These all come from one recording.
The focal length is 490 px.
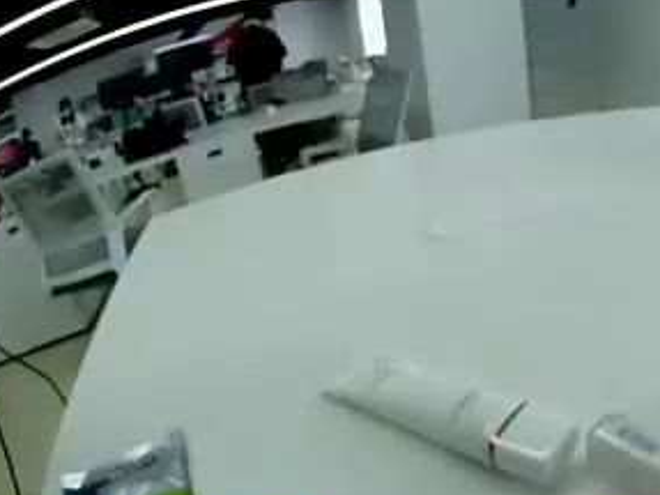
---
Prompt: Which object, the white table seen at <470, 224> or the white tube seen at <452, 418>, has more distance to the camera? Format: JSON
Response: {"estimate": "white table"}

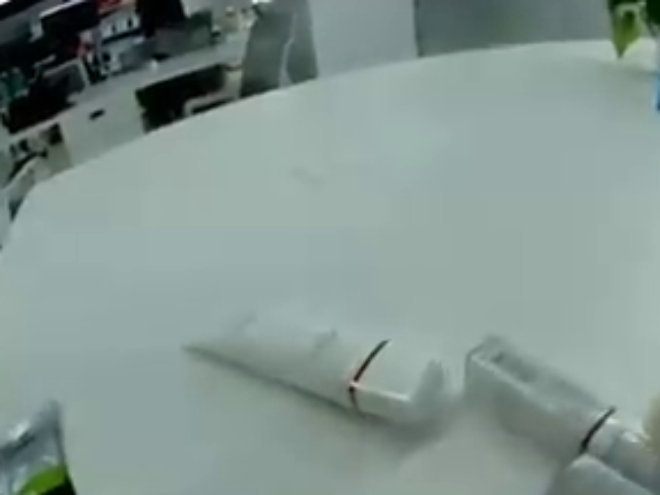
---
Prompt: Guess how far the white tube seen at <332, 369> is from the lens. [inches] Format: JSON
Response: {"estimate_in": 10.2}

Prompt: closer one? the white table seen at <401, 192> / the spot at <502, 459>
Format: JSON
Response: {"estimate": "spot at <502, 459>"}

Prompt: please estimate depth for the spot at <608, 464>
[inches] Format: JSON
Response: {"estimate_in": 6.7}

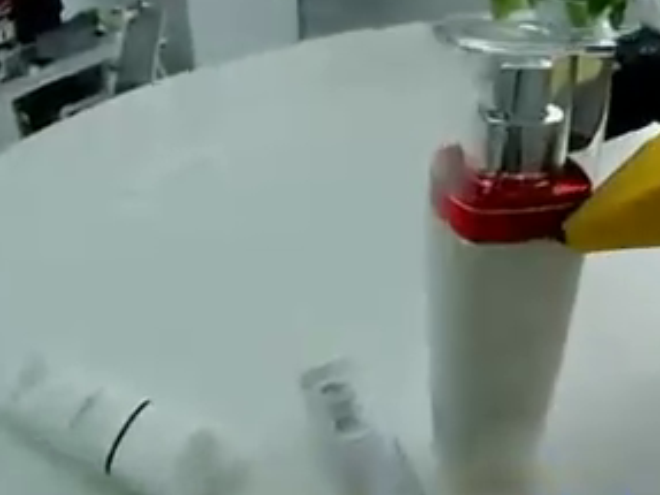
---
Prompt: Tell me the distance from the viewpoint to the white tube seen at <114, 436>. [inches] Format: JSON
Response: {"estimate_in": 7.3}

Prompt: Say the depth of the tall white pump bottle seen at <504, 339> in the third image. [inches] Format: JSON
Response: {"estimate_in": 4.9}

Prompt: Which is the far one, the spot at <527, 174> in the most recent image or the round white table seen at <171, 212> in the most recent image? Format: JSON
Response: {"estimate": "round white table seen at <171, 212> in the most recent image"}

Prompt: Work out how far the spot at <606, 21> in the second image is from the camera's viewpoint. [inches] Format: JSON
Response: {"estimate_in": 90.0}

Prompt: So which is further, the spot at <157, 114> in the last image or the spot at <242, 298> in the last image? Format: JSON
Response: {"estimate": "spot at <157, 114> in the last image"}

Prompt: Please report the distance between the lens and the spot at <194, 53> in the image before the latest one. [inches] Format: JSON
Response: {"estimate_in": 116.9}

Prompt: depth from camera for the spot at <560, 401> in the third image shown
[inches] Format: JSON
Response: {"estimate_in": 7.9}

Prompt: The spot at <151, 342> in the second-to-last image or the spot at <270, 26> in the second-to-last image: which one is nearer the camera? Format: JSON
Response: {"estimate": "spot at <151, 342> in the second-to-last image"}

